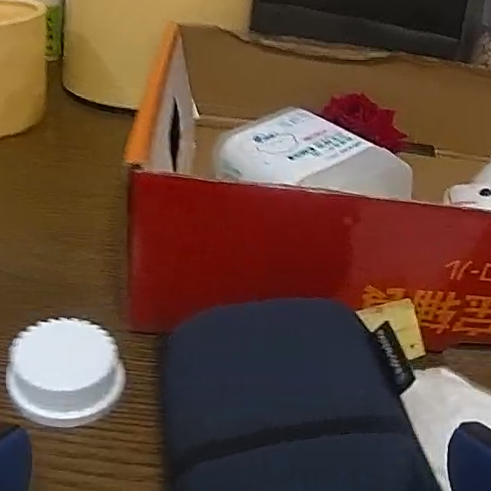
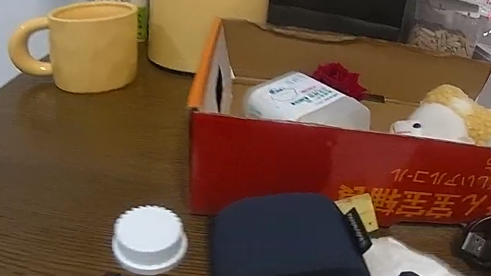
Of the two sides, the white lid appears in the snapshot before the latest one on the left.
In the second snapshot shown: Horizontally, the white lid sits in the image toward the left.
